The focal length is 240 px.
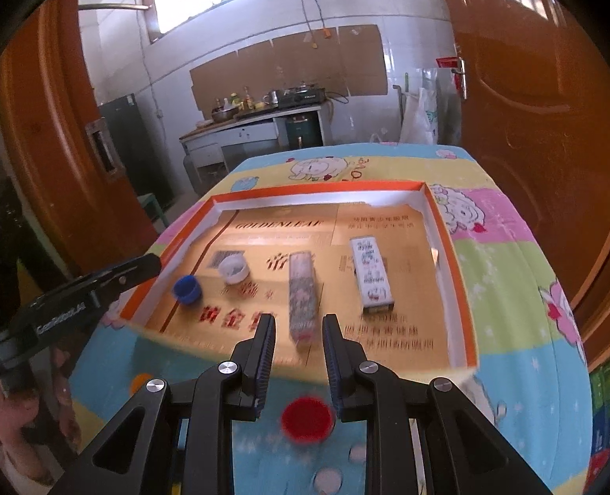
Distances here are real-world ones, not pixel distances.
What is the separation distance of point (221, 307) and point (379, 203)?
0.218 meters

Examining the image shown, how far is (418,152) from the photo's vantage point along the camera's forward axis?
0.434m

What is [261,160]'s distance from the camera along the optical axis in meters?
0.550

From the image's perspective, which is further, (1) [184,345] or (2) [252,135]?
(2) [252,135]

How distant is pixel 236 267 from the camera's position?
0.757 feet

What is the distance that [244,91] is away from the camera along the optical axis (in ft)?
6.103

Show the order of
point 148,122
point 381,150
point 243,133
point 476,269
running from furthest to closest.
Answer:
point 148,122 > point 243,133 > point 381,150 > point 476,269

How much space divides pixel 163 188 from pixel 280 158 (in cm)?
262.3

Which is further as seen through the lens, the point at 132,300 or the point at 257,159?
the point at 257,159

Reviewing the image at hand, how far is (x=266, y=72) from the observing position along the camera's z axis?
1721 mm

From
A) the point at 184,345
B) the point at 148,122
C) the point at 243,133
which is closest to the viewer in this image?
the point at 184,345

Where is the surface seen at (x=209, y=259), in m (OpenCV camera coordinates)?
(-0.111, 0.013, 0.266)

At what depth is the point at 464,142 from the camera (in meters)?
0.801

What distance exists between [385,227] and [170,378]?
0.852ft

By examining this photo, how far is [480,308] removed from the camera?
0.160 metres

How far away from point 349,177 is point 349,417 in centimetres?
35.7

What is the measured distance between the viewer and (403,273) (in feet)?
0.667

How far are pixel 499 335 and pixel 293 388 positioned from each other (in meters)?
0.164

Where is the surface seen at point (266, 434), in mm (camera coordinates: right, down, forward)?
(-25, 120, 121)

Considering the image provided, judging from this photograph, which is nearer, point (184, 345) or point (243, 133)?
point (184, 345)

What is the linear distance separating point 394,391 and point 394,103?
215.0 centimetres

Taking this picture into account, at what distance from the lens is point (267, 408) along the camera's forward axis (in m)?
0.136

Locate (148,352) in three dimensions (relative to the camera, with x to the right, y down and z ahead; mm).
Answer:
(-151, 99, 182)
